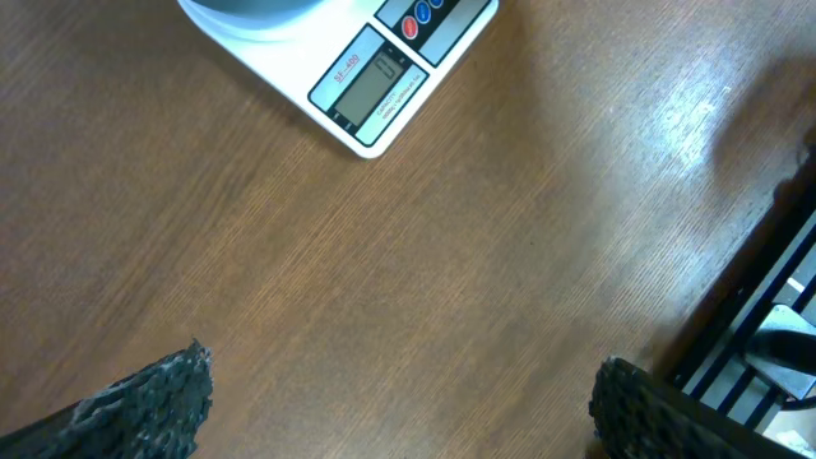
> Determine whether the gripper is lined up with the scale at (358, 56) to a tolerance of 3 centimetres. Return JSON.
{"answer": false}
> Along the approach axis only, how far from the fingertips to the scale at (358, 56) in centimeters? Return JSON.
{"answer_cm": 23.7}
